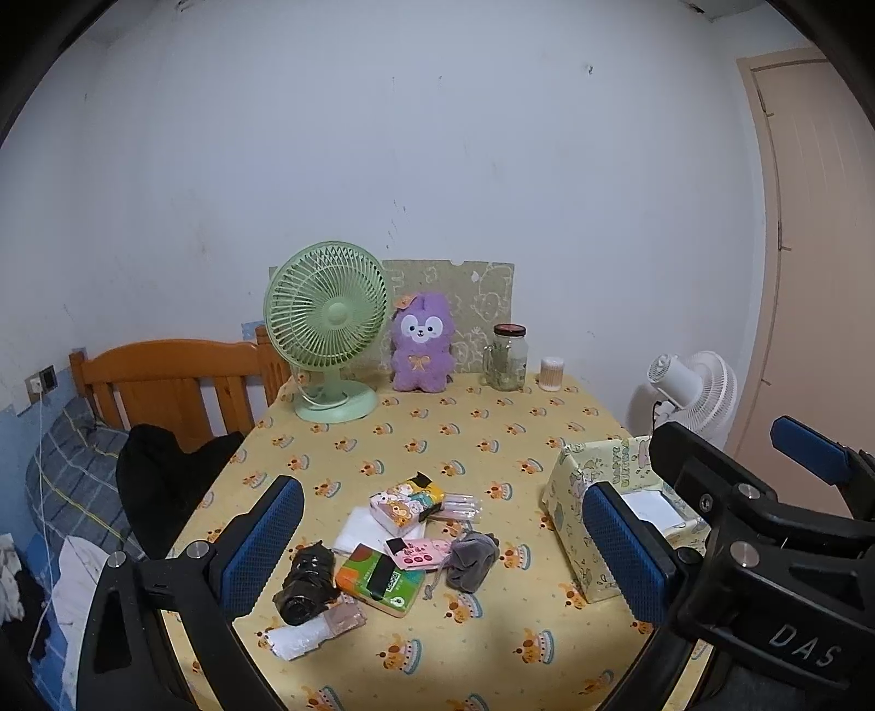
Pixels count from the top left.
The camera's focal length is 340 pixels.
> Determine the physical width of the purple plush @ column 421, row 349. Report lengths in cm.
13.0cm wide.
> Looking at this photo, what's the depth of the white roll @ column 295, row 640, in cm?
I'd estimate 20.3cm.
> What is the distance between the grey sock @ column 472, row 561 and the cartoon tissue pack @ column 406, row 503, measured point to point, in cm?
Roughly 9.9cm.
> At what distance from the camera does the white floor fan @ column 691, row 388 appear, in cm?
72.4cm from the camera.
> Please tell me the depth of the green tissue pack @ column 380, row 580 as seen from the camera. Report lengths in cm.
Depth: 26.8cm.
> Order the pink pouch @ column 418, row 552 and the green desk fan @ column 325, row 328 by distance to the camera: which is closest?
That would be the pink pouch.
